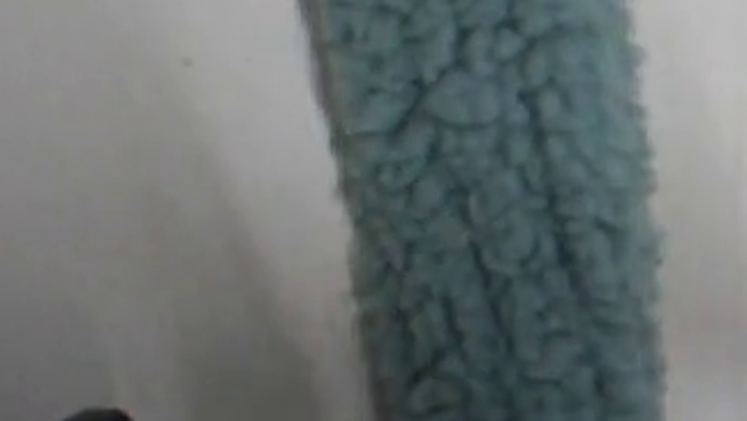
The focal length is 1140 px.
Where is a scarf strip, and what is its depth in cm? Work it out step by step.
Location: (496, 257)
Endpoints: (351, 276), (653, 227)
Apparent size = sqrt((653 - 351)**2 + (276 - 227)**2) = 306 px
True size ~ 3.4 cm
Depth = focal length * true size / apparent size = 1140 * 3.4 / 306 = 12.7 cm
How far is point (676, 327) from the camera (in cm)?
14.5
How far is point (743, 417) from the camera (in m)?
0.15
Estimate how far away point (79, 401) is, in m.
0.13
